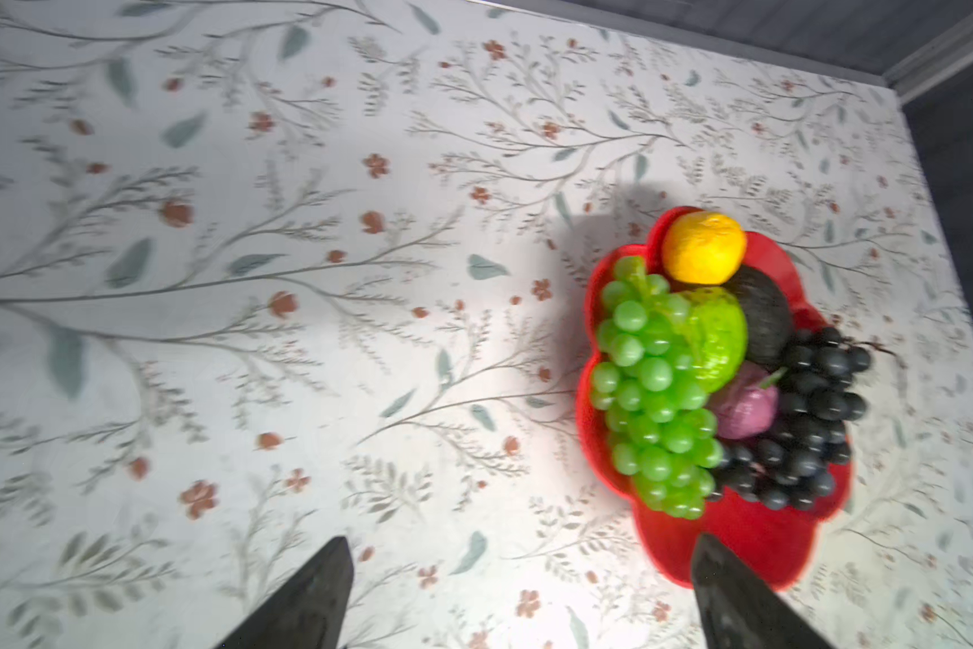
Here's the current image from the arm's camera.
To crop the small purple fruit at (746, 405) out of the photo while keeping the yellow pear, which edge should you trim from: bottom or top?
Bottom.
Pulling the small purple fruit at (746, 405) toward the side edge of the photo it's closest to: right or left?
Right.
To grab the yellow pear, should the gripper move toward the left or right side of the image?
Right.
